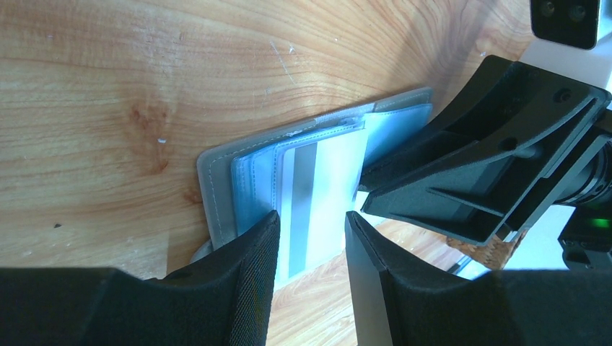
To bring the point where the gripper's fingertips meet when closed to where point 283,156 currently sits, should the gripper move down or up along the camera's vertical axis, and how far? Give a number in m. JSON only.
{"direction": "up", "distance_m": 0.027}

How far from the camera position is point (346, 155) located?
6.60 inches

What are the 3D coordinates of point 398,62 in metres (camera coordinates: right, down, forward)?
(0.049, -0.065, 0.177)

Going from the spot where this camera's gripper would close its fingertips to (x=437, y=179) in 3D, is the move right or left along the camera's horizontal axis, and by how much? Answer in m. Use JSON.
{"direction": "right", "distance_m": 0.070}

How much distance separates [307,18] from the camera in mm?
121

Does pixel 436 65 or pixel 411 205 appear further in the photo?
pixel 436 65

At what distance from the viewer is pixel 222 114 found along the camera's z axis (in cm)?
11.4

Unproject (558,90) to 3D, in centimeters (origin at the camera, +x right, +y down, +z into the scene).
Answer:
(12.5, -4.3, 15.5)

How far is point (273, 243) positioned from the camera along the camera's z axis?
0.424ft

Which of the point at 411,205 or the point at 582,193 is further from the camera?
the point at 582,193

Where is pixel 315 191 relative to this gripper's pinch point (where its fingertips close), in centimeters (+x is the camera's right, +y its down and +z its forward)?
(0.3, -1.1, 1.5)

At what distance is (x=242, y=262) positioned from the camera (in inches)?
3.30

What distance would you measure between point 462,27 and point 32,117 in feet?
0.777

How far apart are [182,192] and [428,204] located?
13.1cm

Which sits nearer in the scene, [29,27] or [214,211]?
[29,27]

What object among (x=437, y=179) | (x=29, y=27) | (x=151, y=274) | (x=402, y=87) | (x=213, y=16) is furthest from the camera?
(x=402, y=87)

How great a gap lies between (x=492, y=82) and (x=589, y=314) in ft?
0.629

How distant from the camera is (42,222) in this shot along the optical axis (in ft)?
0.291

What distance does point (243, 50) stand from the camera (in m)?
0.108

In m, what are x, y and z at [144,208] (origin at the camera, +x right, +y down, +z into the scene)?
(-0.059, 0.011, 0.109)

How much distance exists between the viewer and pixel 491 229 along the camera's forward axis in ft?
0.596

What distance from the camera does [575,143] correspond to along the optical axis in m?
0.157

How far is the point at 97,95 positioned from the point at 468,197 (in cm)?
17.8

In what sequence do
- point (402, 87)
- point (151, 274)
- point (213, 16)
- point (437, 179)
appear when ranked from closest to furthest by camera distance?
1. point (213, 16)
2. point (151, 274)
3. point (437, 179)
4. point (402, 87)

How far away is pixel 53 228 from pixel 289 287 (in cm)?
14.3

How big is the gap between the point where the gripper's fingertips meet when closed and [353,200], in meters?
0.052

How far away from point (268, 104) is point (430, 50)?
0.413 feet
